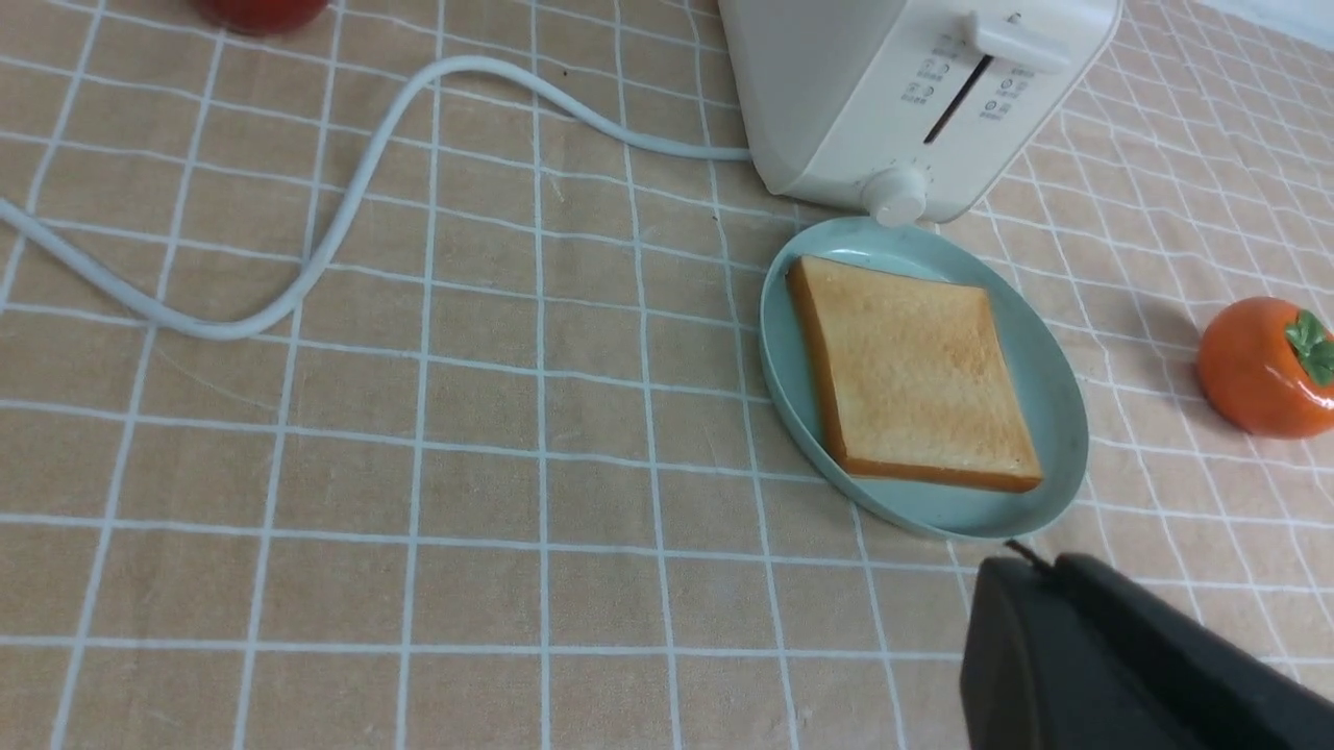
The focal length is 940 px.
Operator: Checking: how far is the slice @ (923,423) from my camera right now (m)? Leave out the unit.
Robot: 0.430
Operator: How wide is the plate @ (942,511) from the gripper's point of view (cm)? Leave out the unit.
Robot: 18.3
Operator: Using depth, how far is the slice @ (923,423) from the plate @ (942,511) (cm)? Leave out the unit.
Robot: 4.2
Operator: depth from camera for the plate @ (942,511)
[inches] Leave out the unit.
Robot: 17.1
